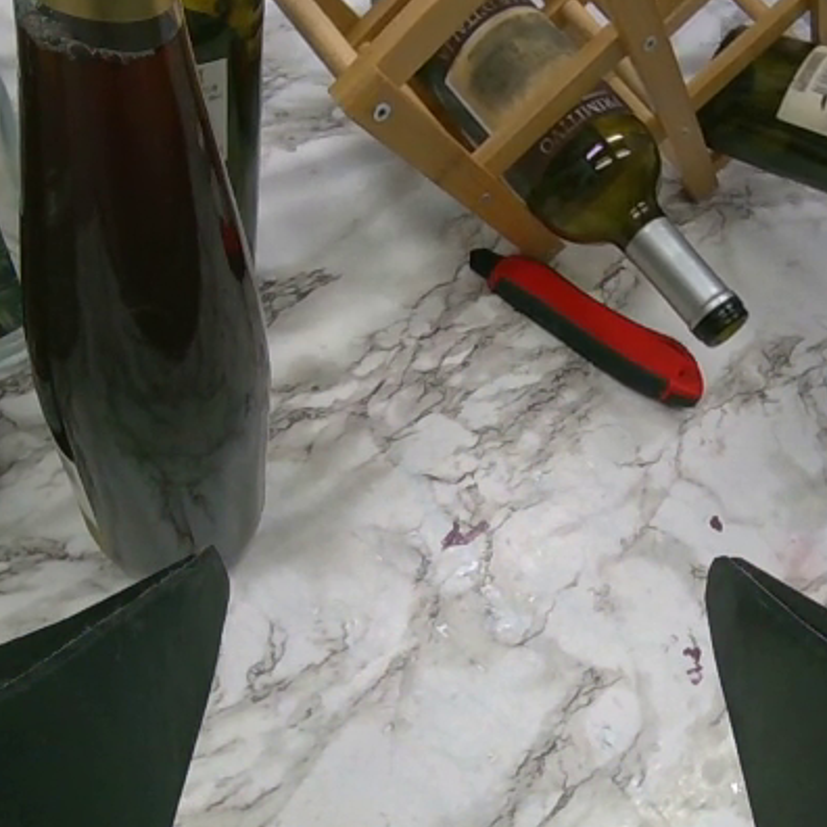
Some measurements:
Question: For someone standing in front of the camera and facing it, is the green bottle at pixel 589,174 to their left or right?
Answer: left

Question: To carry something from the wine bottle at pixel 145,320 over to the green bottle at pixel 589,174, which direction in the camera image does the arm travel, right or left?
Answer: right

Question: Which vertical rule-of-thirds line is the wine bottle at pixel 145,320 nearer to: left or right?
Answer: left

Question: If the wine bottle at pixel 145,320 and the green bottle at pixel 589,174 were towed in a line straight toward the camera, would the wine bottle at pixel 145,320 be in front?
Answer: yes

